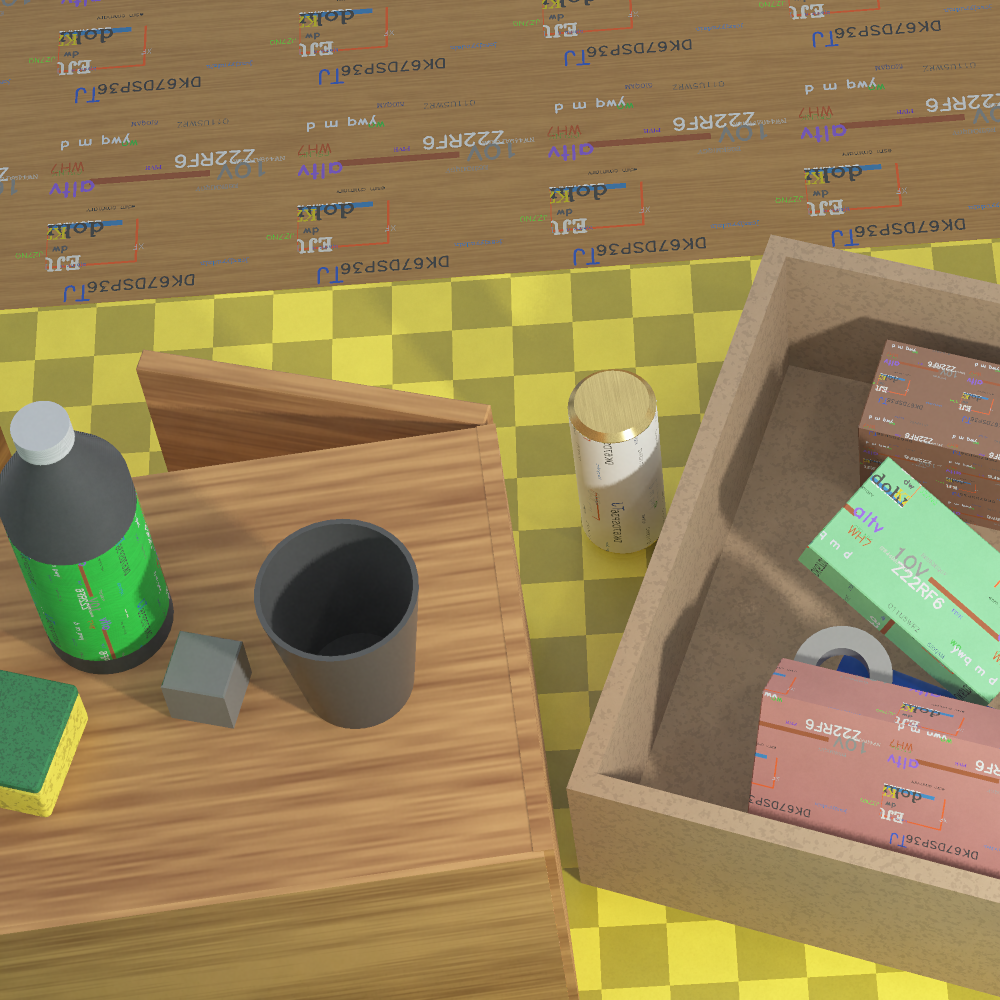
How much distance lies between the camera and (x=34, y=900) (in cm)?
174.8

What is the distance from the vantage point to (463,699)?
1790mm

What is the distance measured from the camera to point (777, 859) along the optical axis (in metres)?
1.871

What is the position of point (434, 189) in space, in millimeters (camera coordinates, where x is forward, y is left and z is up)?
(3129, 61, 288)

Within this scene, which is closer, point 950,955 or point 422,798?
point 422,798

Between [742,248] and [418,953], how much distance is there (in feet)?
4.462

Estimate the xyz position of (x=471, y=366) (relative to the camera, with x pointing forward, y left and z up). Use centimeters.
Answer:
(219.2, 1.9, 8.7)

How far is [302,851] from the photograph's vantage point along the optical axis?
5.740ft

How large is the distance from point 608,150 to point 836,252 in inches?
42.83

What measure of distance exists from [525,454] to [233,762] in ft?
1.429

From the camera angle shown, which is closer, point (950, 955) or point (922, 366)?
point (950, 955)

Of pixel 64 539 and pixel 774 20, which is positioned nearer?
pixel 64 539

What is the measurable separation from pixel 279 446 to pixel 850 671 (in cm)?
35.7

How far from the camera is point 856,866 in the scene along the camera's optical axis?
1.845 metres

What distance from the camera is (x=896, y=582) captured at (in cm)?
193.2

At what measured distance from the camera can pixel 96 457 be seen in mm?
1707

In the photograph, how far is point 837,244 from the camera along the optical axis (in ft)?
10.022
